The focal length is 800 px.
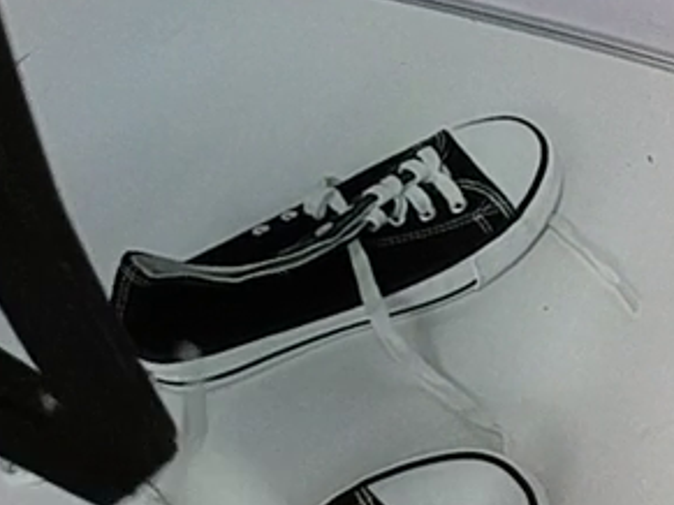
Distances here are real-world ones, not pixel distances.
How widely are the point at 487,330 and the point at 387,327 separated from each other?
0.179ft

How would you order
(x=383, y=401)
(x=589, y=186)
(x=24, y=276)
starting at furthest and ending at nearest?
(x=589, y=186)
(x=383, y=401)
(x=24, y=276)

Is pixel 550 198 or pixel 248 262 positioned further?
pixel 550 198

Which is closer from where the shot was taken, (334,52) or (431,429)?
(431,429)

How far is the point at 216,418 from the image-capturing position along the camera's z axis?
374mm

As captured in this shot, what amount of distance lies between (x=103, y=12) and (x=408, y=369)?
1.467 ft

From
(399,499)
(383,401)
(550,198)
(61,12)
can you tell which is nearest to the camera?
(399,499)

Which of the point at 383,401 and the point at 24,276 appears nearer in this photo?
the point at 24,276

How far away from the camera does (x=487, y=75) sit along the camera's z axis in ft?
1.76

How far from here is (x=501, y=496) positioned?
0.965ft

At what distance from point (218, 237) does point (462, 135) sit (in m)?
0.15

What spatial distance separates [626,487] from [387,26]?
0.39 m

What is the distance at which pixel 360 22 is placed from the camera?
1.968 ft

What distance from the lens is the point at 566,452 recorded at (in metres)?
0.34

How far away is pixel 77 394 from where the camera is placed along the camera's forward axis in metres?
0.10

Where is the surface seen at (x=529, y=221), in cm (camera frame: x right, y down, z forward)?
(10.1, -1.6, 41.1)

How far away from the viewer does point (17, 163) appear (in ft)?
0.31

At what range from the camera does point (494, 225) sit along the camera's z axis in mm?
401

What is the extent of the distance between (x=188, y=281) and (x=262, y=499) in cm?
10.5

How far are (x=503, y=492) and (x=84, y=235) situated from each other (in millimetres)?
294

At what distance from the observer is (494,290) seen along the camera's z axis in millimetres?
411

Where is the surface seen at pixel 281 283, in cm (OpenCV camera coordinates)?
(-2.6, 1.5, 37.6)

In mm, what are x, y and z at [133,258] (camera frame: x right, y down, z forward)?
(-92, 3, 354)
